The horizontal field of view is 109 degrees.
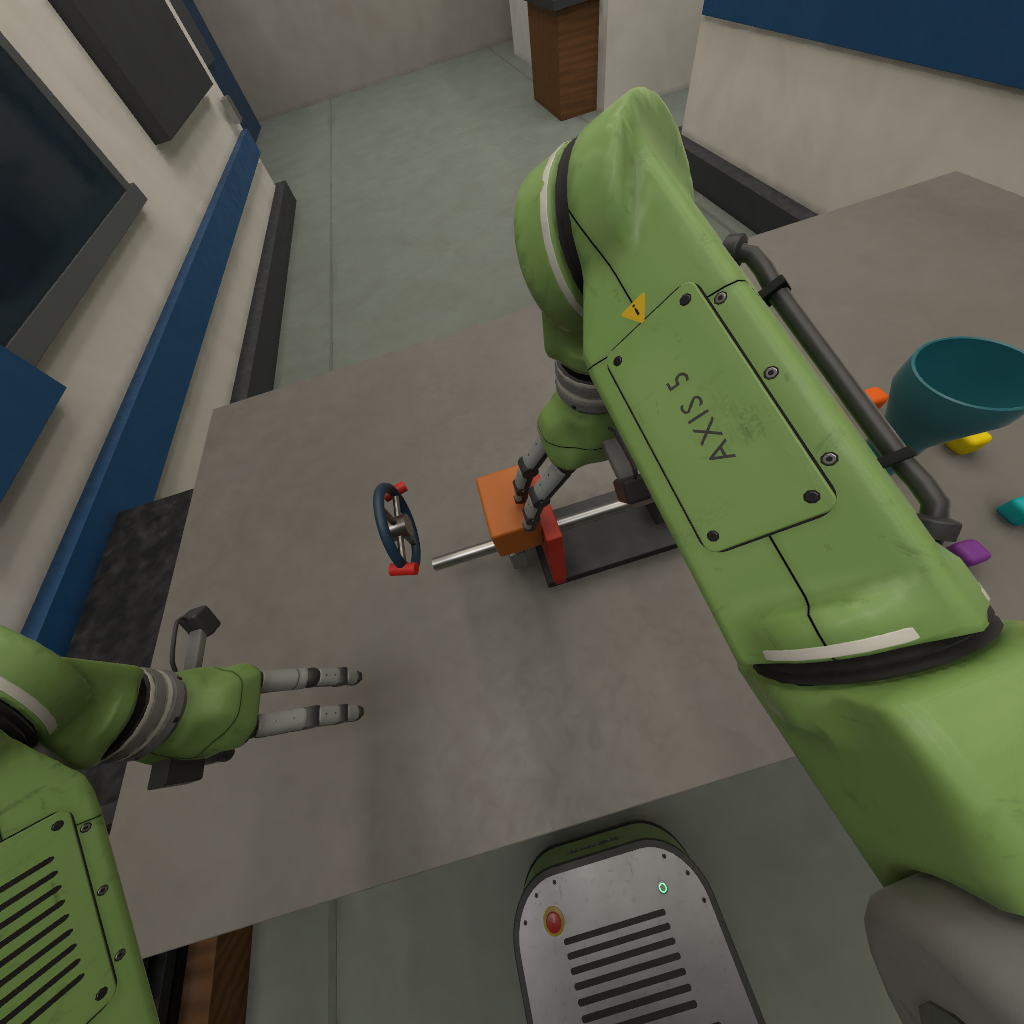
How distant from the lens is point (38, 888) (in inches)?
6.86

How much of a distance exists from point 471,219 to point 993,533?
148.73 inches

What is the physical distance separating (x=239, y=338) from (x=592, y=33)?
4.392 metres

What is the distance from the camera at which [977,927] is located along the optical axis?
8.2 centimetres

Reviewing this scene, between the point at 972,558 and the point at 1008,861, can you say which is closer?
the point at 1008,861

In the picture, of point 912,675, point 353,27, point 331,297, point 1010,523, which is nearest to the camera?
point 912,675

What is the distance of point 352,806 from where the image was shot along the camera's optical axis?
46.9 centimetres

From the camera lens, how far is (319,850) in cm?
45.2

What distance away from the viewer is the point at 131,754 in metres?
0.248

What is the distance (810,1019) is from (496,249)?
3.834 metres

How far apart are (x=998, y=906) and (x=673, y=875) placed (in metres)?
1.063

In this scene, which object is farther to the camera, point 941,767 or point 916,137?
point 916,137

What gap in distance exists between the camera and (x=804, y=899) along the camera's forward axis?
933 mm

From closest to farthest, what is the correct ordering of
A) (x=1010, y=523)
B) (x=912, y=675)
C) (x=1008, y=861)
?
(x=1008, y=861), (x=912, y=675), (x=1010, y=523)

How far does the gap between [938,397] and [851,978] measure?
1361 mm

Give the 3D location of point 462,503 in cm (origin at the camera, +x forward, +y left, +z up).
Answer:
(67.1, 9.2, 1.6)

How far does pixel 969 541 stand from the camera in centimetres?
47.7

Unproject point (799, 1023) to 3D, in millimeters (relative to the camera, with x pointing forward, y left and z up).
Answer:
(841, -666, -1185)

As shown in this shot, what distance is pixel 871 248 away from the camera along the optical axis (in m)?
0.832

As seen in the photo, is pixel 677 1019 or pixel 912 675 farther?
pixel 677 1019

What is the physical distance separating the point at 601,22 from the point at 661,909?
6.010 meters

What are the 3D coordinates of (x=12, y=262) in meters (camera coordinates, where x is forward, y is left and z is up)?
(1.183, 1.627, 0.813)

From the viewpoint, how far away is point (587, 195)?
5.78 inches
